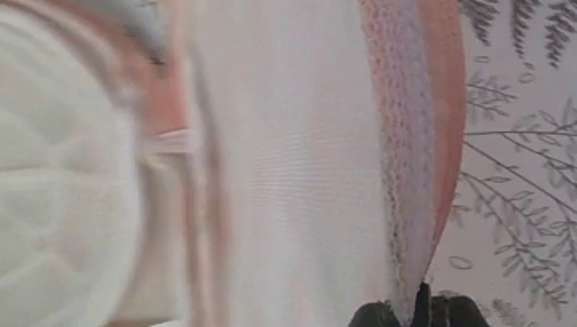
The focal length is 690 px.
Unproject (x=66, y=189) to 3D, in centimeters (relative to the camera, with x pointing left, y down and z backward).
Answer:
(8.2, 0.9, -28.0)

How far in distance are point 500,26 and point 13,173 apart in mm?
194

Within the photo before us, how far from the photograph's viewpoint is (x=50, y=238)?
283 mm

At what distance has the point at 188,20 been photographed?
0.261 meters

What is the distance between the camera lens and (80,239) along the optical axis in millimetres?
279

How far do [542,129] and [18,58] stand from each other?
201 millimetres

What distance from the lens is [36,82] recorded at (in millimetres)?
282

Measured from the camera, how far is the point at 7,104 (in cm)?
28.7

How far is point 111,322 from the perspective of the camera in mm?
276

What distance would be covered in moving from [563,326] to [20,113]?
0.711 ft

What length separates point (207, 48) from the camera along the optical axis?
246 mm

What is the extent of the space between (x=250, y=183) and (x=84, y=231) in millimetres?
80

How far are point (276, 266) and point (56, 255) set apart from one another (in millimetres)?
99

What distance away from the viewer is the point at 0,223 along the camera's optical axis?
290 mm

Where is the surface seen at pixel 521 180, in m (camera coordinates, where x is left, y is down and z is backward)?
(-0.081, 0.006, -0.231)

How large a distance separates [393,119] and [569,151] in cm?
15.0

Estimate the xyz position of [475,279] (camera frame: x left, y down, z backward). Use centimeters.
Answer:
(-6.5, 4.0, -23.6)

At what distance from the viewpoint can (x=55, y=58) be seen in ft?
0.906
